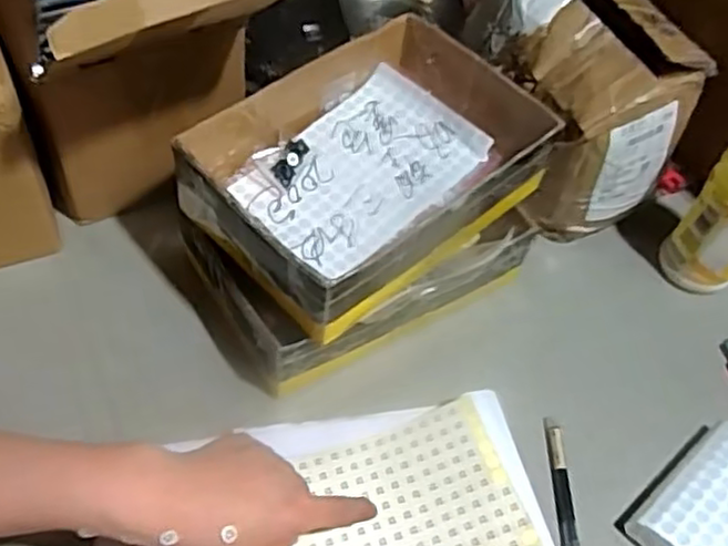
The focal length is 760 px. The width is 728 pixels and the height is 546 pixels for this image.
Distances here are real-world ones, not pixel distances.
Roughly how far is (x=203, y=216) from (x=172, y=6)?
170 mm

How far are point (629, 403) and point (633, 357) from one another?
47mm

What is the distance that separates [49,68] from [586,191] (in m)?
0.440

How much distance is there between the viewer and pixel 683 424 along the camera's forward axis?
61.3 centimetres

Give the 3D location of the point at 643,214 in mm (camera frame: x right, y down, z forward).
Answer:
(269, -56, 745)

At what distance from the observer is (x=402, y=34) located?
2.146ft

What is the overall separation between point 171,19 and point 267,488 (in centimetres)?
28.2

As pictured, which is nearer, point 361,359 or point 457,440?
point 457,440

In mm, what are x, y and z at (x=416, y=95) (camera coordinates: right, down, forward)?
(44, -150, 655)

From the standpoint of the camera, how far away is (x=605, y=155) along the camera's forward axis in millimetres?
635

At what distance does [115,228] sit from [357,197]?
232 millimetres

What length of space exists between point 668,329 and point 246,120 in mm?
402

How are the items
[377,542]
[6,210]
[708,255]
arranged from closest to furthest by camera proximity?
[377,542] → [6,210] → [708,255]

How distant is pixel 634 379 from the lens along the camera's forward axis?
2.093ft

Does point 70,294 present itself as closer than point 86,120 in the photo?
No

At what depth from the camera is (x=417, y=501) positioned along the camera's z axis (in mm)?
545

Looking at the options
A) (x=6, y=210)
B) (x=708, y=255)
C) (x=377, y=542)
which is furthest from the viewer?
(x=708, y=255)

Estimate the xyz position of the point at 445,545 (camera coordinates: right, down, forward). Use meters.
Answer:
(0.058, 0.193, 0.527)

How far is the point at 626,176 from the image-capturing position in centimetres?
66.5

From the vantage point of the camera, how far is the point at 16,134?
547mm

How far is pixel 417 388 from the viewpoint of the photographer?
1.990 ft

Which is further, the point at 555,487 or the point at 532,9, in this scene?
the point at 532,9

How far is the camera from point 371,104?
0.654 metres
